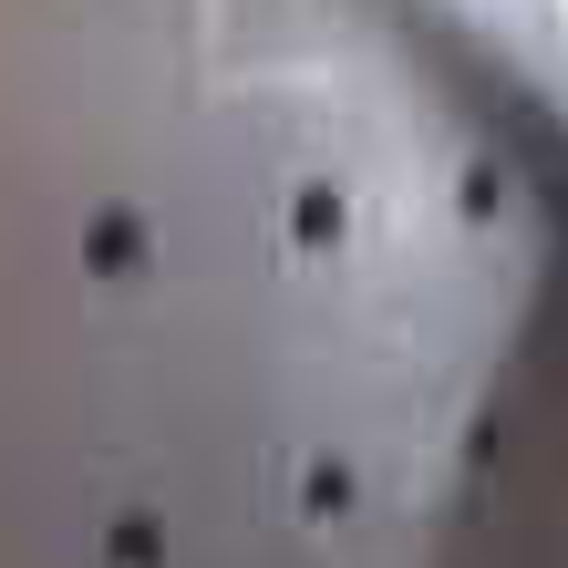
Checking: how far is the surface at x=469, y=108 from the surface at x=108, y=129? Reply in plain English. About 4.8 centimetres apart.
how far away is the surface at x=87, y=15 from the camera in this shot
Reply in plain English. Approximately 11.0 centimetres.
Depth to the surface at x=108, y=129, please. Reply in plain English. The surface at x=108, y=129 sits about 11.2 centimetres away.
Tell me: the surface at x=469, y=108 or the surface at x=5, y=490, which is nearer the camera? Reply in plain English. The surface at x=5, y=490, by the look of it.
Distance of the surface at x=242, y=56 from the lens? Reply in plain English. Close to 11.9 centimetres.
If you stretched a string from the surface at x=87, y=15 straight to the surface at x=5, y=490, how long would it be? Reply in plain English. Roughly 3.7 centimetres in a straight line.
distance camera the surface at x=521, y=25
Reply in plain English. Roughly 13.8 centimetres.
